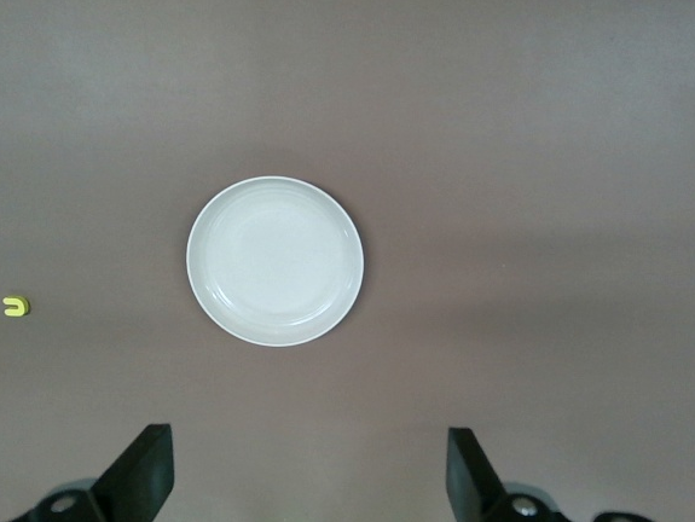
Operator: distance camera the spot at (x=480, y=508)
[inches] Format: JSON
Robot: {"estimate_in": 4.5}
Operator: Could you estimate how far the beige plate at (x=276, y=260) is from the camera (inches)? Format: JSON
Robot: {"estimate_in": 21.5}
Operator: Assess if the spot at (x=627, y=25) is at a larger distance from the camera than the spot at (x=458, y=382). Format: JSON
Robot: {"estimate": false}
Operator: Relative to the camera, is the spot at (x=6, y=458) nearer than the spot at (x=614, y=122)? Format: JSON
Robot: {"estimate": false}
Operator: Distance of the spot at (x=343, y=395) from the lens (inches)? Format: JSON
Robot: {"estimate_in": 23.5}
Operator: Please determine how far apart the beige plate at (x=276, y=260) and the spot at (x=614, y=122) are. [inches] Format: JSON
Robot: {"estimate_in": 16.1}
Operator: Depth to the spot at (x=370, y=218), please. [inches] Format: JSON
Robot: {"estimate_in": 21.2}
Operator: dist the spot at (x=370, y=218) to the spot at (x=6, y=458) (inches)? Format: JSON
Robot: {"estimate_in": 22.9}
